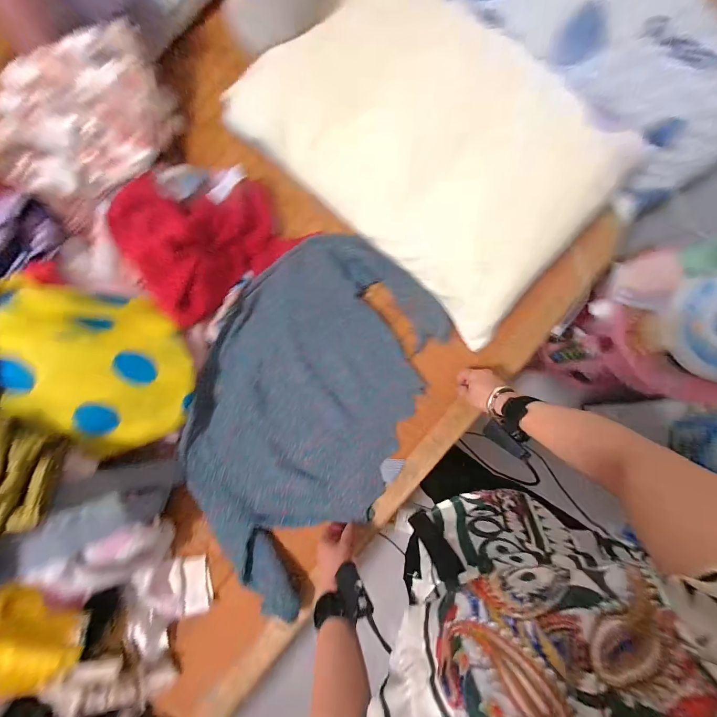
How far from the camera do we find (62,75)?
541mm

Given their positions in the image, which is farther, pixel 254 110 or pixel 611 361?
pixel 611 361

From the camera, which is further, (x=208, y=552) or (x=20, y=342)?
(x=208, y=552)

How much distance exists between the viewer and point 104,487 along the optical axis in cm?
51.3

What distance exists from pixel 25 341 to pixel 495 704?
695mm

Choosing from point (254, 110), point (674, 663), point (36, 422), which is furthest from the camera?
point (254, 110)

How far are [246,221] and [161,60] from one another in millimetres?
340

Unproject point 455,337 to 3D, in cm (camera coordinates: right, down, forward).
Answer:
(19.5, -4.2, 60.6)

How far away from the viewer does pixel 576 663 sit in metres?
0.147

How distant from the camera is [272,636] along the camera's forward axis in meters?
0.591

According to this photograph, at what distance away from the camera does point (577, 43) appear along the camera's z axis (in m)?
0.509

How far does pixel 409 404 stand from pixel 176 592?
56.5cm

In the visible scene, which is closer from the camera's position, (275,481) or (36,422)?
(36,422)

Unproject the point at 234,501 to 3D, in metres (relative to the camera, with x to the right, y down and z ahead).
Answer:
(-0.244, 0.281, 0.596)

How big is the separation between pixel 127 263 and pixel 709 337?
1.094 m

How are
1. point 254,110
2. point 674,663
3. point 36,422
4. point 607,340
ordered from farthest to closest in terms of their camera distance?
point 607,340 > point 254,110 > point 36,422 > point 674,663

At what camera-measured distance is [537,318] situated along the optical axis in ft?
2.031

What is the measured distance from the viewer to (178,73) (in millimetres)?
611

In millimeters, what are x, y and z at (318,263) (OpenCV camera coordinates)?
(-81, -192, 607)

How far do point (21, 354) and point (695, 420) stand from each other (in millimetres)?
1834

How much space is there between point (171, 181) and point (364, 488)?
723 mm

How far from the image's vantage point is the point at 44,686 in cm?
47.2

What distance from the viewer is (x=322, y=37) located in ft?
1.755
